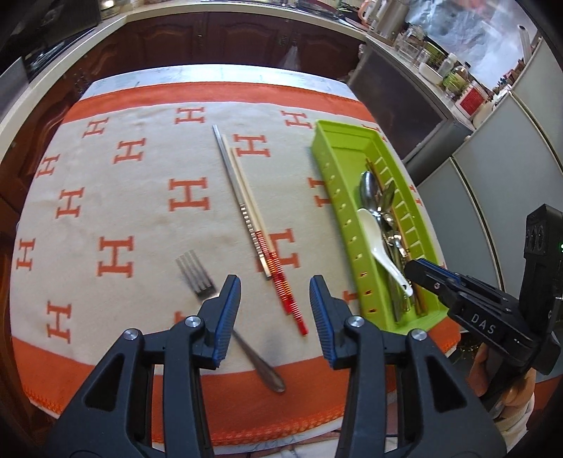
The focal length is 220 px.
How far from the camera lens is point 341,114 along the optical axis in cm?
38.4

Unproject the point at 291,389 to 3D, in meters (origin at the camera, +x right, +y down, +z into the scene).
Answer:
(0.015, 0.164, 0.163)

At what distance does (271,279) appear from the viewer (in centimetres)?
21.2

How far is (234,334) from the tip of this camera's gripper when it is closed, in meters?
0.094

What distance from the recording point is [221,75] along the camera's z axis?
0.371 metres

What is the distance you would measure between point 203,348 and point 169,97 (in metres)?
0.389

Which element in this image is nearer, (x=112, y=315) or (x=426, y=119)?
(x=112, y=315)

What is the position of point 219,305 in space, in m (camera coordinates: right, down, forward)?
(-0.025, 0.038, 0.090)

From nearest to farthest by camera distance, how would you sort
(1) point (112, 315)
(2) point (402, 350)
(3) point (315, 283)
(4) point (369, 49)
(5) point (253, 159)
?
(2) point (402, 350) < (3) point (315, 283) < (1) point (112, 315) < (5) point (253, 159) < (4) point (369, 49)

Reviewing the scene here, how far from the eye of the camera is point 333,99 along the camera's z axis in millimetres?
407

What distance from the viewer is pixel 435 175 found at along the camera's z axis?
58.2 cm

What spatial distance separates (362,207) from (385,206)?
3.3cm

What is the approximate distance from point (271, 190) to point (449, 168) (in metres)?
0.641

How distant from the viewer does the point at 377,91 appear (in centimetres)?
75.6

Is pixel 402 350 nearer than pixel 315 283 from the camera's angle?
Yes

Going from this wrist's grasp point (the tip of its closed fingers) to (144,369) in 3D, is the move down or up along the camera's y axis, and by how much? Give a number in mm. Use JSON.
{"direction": "down", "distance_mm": 21}

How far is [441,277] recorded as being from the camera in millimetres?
136

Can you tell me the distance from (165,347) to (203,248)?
0.495 feet

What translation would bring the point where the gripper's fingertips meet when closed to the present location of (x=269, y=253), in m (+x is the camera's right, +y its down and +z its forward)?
(-0.006, -0.002, 0.089)

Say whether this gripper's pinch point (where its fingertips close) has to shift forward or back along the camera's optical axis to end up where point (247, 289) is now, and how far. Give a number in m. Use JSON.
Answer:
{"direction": "forward", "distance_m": 0.071}

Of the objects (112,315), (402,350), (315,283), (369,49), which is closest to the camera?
(402,350)

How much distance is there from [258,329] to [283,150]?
0.761 feet

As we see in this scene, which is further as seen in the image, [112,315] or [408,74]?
[408,74]

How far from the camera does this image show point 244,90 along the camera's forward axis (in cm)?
34.9

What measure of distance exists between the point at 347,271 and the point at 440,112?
0.670 metres

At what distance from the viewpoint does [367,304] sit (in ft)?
0.669

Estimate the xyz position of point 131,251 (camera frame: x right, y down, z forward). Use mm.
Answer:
(-151, 32, 187)
